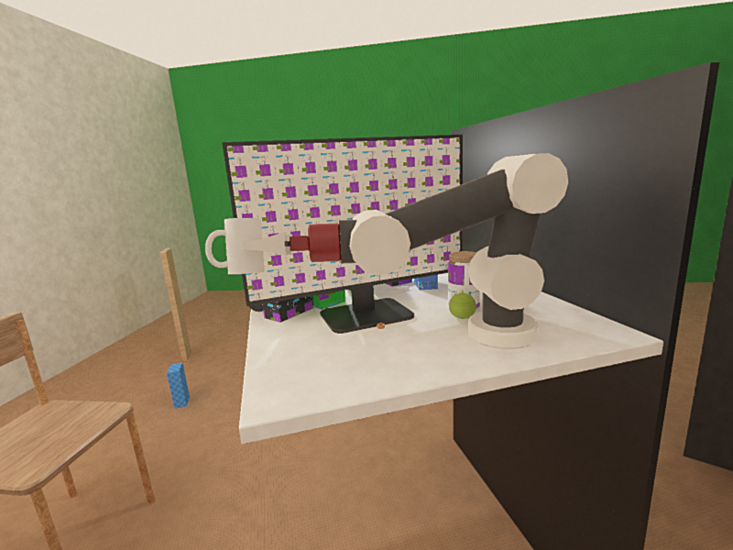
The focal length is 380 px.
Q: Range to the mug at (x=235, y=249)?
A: 0.701 m
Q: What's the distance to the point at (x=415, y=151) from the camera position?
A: 0.957 m
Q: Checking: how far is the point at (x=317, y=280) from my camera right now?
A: 0.942 m
